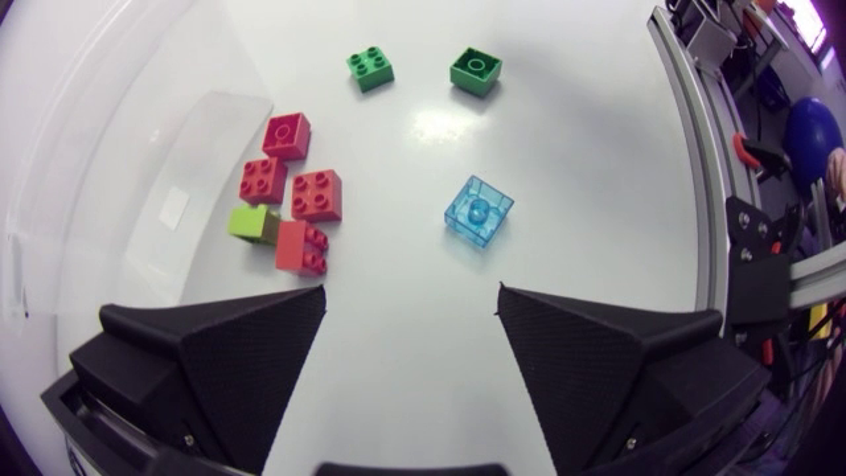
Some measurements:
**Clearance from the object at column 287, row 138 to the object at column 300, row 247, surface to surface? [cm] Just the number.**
6.1

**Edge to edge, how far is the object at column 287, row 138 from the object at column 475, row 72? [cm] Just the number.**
11.9

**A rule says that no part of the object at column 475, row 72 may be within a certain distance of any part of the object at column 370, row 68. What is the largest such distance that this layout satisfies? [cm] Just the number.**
5.0

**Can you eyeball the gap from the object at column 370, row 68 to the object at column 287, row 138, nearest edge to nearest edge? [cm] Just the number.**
5.2

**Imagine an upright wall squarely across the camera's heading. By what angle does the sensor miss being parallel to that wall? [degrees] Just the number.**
76

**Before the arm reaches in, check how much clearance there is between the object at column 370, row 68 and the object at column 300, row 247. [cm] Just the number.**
12.4

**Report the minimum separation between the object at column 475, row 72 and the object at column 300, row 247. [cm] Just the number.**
15.3

